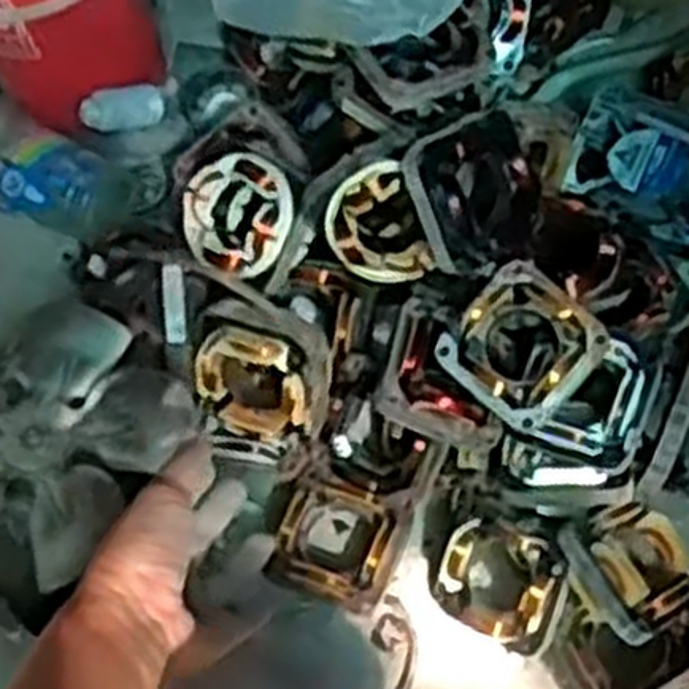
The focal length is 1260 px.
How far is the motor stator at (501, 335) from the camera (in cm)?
76.2
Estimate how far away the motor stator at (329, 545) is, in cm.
81.6
